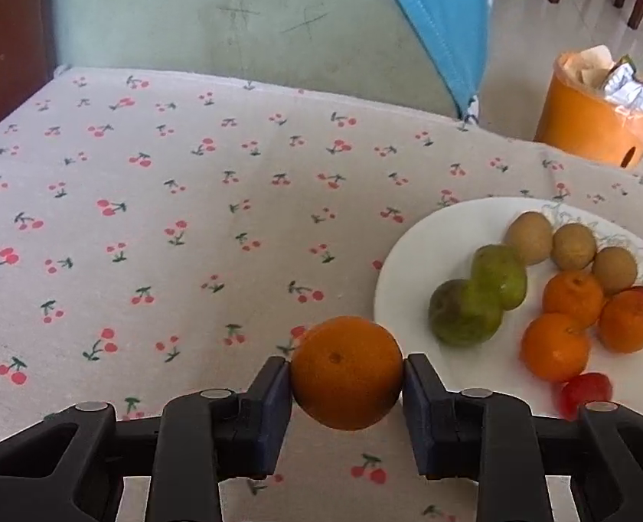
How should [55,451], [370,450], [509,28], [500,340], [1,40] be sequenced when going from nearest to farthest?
[55,451] < [370,450] < [500,340] < [1,40] < [509,28]

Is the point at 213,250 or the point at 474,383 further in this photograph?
the point at 213,250

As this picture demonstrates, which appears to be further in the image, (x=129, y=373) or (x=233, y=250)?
(x=233, y=250)

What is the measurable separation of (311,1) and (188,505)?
343 mm

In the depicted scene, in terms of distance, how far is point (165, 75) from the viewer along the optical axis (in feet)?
1.273

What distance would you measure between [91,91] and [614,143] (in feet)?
2.236

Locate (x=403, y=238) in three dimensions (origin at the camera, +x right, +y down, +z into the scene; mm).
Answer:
(41, -11, 287)

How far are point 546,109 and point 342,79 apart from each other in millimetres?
539

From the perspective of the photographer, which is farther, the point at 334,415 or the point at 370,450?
the point at 370,450

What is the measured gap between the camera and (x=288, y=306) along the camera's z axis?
266 millimetres

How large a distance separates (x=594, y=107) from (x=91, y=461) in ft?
2.592

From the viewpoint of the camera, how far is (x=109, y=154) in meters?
0.325

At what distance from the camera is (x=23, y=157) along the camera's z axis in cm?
31.0

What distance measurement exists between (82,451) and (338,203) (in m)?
0.256

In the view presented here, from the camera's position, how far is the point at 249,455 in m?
0.100

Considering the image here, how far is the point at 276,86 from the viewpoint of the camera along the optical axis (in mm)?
386

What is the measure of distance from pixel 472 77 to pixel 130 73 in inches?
9.79

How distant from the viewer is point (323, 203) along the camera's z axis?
323 mm

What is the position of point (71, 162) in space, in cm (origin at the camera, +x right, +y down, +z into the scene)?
(-14.9, -5.7, 31.3)

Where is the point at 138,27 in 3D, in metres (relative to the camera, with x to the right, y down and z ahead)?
(-0.136, -0.168, 0.378)

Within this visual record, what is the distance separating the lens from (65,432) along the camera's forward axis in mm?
89

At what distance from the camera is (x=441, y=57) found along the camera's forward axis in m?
0.358

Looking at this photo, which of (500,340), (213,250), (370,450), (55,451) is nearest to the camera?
(55,451)
